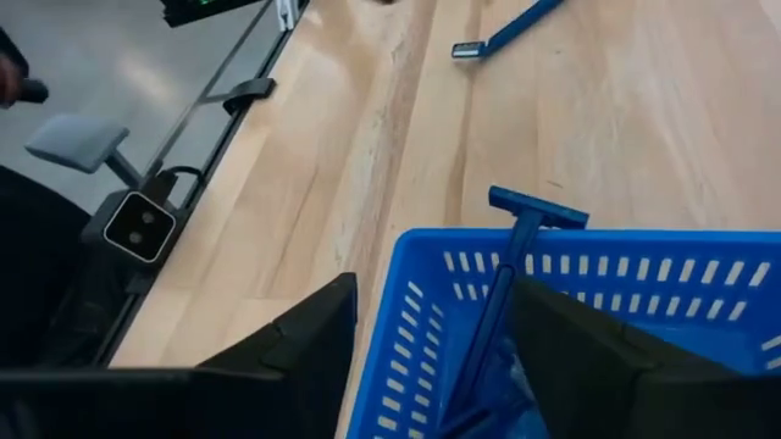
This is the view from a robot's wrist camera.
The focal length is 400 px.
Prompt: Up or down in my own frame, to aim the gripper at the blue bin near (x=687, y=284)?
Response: down

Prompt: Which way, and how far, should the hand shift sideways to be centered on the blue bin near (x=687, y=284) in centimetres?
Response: 10.3 cm to the right

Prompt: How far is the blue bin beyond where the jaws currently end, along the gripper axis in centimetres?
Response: approximately 3.7 cm

